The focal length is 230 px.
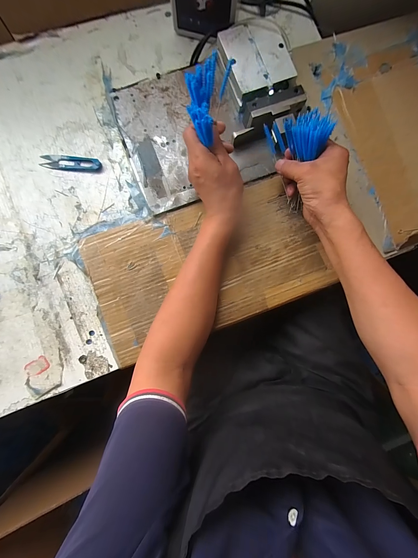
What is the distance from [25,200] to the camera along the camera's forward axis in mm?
391

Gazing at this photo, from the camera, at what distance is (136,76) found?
16.35 inches

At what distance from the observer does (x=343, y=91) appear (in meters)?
0.41

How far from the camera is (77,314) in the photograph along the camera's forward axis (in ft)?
1.25

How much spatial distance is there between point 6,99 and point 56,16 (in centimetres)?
17.8

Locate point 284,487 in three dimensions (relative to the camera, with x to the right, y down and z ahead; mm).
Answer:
(66, 181, 202)

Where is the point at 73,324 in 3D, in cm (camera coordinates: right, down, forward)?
(-22.3, 7.5, 37.9)

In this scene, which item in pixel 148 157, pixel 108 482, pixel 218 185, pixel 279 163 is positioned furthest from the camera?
pixel 148 157

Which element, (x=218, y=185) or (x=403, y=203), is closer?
(x=218, y=185)

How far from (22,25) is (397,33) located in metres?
0.69

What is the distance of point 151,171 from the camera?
0.39m

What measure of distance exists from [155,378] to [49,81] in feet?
1.76

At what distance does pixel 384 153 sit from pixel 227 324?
41.4 centimetres

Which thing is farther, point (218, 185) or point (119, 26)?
point (119, 26)

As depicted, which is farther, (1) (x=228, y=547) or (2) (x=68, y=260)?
(2) (x=68, y=260)

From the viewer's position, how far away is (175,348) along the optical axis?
30.9 centimetres

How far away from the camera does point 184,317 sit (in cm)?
31.9

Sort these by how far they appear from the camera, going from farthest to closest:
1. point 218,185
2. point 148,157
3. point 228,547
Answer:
1. point 148,157
2. point 218,185
3. point 228,547

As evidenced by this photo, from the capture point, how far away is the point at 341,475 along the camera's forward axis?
16.7 centimetres

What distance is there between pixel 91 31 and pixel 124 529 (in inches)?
27.46

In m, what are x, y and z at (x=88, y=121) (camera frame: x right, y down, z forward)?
(-0.211, -0.275, 0.406)

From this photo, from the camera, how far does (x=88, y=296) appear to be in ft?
1.25

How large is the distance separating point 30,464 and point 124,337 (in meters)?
0.82
